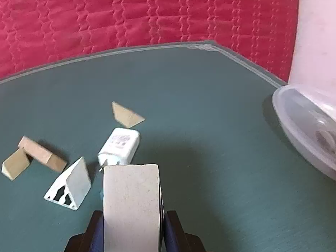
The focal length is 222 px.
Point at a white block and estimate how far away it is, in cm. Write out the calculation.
Position in the image: (130, 219)
Opposite edges: (103, 220), (160, 220)
Apparent size = 160 - 103 = 57 px
True size ~ 3.0 cm
Depth = focal length * true size / apparent size = 222 * 3.0 / 57 = 11.7 cm
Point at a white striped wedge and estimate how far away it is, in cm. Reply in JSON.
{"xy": [70, 188], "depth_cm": 17.4}
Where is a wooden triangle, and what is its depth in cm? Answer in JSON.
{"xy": [126, 115], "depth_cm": 26.4}
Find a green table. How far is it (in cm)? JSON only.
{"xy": [225, 194], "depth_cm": 19.5}
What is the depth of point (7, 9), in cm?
40.5
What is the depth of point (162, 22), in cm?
55.5
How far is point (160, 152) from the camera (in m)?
0.242
